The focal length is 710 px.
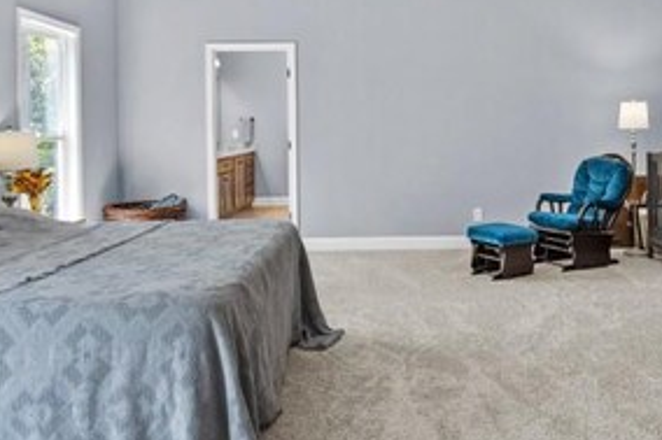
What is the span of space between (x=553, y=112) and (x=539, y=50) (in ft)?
2.11

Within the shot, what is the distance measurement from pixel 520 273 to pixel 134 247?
3189mm

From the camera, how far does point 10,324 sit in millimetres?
2398

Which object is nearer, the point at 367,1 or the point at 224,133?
the point at 367,1

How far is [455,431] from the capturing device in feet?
9.48

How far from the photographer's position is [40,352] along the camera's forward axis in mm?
2376

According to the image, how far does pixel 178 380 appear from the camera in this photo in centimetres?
231

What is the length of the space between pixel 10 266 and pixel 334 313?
2.18 metres

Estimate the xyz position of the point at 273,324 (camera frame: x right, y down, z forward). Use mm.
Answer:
(-233, 441, 3212)

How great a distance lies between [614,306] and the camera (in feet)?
15.1

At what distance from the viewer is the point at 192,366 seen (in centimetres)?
231

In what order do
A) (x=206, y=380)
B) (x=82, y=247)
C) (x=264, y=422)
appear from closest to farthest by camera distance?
1. (x=206, y=380)
2. (x=264, y=422)
3. (x=82, y=247)

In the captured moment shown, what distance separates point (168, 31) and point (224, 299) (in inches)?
201

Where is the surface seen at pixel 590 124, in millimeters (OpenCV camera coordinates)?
(2603, -956, 6753)

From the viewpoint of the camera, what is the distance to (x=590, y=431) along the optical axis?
111 inches

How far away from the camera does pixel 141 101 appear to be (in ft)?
23.2

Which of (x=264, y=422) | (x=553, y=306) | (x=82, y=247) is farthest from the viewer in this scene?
(x=553, y=306)

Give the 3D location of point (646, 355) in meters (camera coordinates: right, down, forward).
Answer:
(1.67, 0.70, 3.68)

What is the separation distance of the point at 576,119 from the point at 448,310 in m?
3.12

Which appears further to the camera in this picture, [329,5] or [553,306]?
[329,5]

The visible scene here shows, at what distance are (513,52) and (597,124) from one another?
43.6 inches

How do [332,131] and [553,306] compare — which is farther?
[332,131]

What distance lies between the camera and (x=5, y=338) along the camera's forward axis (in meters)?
2.39
